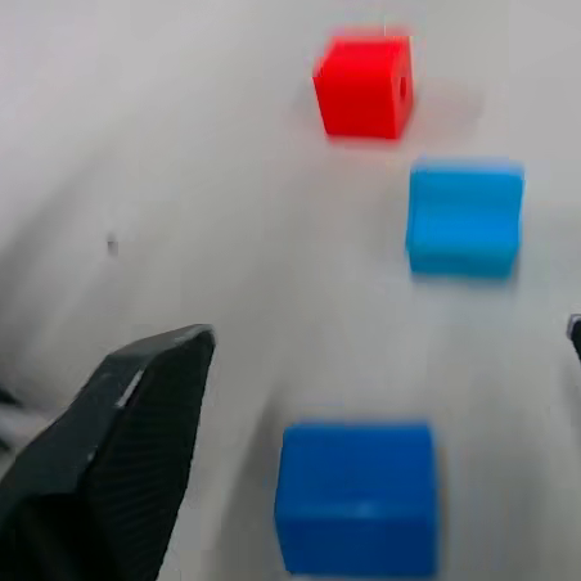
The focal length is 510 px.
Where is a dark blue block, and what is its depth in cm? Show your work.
Position in the image: (357, 499)
Edge pixels: (275, 501), (438, 501)
Size in pixels = 438 − 275 = 163 px
True size ≈ 3.1 cm
Depth = focal length × true size / size in pixels = 510 × 3.1 / 163 = 9.7 cm
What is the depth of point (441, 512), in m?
0.107
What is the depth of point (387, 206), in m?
0.164
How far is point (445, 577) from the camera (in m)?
0.100
